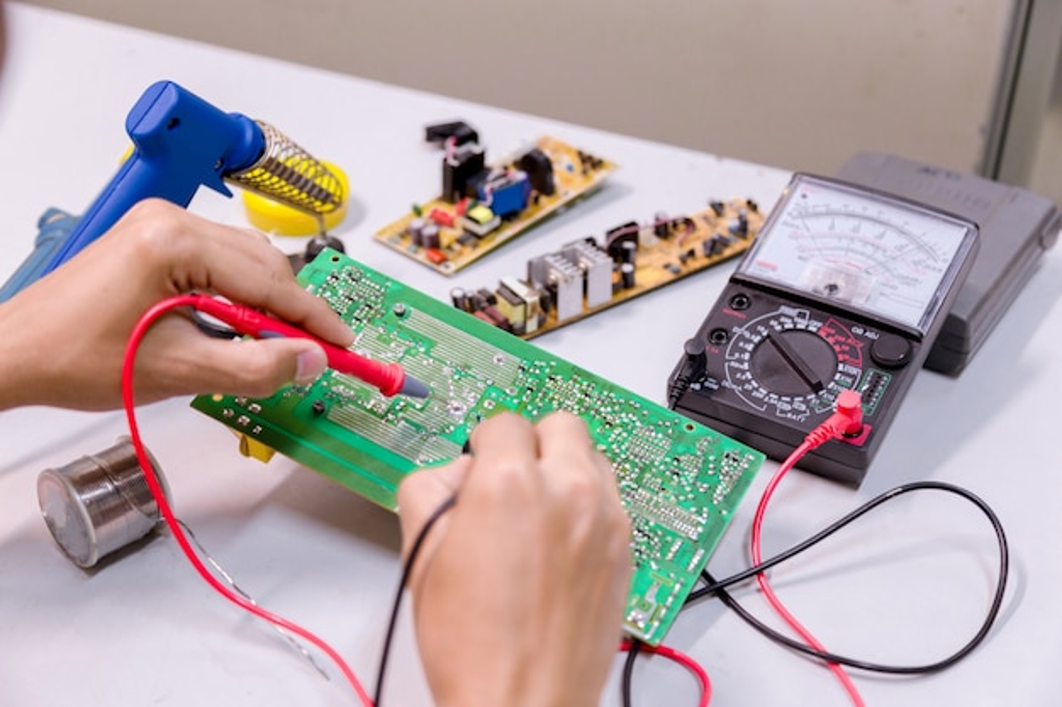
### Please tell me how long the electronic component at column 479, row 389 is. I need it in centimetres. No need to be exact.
26 centimetres.

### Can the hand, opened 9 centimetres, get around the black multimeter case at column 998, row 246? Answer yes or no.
No.

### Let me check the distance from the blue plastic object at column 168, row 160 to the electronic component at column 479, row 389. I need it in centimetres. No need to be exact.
19 centimetres.

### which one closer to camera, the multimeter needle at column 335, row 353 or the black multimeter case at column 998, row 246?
The multimeter needle.

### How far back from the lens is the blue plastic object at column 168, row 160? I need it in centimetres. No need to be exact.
85 centimetres.

